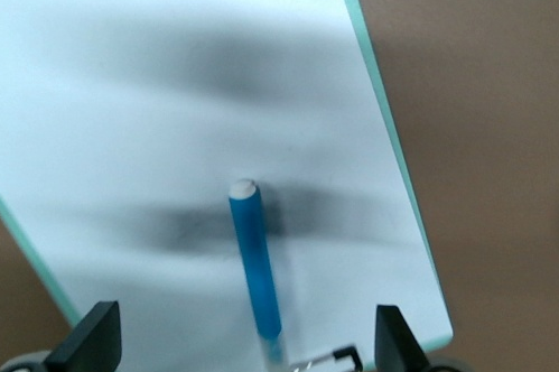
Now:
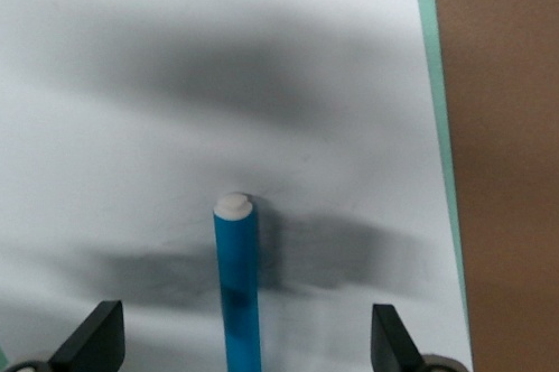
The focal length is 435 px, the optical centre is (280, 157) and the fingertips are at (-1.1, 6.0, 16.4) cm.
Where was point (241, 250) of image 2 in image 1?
[251, 221]
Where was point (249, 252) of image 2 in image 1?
[257, 221]
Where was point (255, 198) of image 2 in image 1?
[257, 182]
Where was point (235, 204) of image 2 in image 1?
[243, 187]
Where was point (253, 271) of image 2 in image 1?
[262, 235]
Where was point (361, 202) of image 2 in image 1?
[335, 175]
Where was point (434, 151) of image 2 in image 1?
[382, 132]
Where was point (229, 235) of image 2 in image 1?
[241, 211]
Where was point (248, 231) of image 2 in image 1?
[254, 206]
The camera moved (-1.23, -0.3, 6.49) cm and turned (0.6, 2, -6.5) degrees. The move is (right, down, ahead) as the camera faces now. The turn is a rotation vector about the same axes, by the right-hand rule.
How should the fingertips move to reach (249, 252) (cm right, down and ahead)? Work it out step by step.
Same point in image 1: (257, 221)
Lens distortion: small
Without the rotation = (257, 221) rotated by (-0.6, -2, 6.5) degrees = (234, 222)
Parallax in y = 222 − 252 = -30 px
Pixels from centre = 222 − 157 = 65 px
Depth = (focal length × move down − pixels from centre × move ahead) ÷ parallax = (435 × (-0.3) − 65 × 6.49) ÷ (-30) = (-130.5 − 421.85) ÷ (-30) = -552.35 ÷ (-30) = 18.4 cm
Right of the camera = (x − centre x) × depth ÷ focal length = (249 − 280) × 18.4 ÷ 435 = -1.3 cm
Down from the camera = (y − centre y) × depth ÷ focal length = (252 − 157) × 18.4 ÷ 435 = 4.0 cm
From the fingertips = (right, down, depth) − fingertips = (-1.3, 4.0, 18.4) − (-1.1, 6.0, 16.4) = (-0.2, -2.0, 2.0) cm
Would the fingertips close on that exact spot? no
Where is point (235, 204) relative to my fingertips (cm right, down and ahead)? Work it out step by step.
Same point in image 1: (243, 187)
Lens distortion: small
Without the rotation = (243, 187) rotated by (-0.6, -2, 6.5) degrees = (224, 186)
Parallax in y = 186 − 204 = -18 px
Pixels from centre = 186 − 157 = 29 px
Depth = (focal length × move down − pixels from centre × move ahead) ÷ parallax = (435 × (-0.3) − 29 × 6.49) ÷ (-18) = (-130.5 − 188.21) ÷ (-18) = -318.71 ÷ (-18) = 17.7 cm
Right of the camera = (x − centre x) × depth ÷ focal length = (235 − 280) × 17.7 ÷ 435 = -1.8 cm
Down from the camera = (y − centre y) × depth ÷ focal length = (204 − 157) × 17.7 ÷ 435 = 1.9 cm
From the fingertips = (right, down, depth) − fingertips = (-1.8, 1.9, 17.7) − (-1.1, 6.0, 16.4) = (-0.7, -4.1, 1.3) cm
Would the fingertips close on that exact spot? no
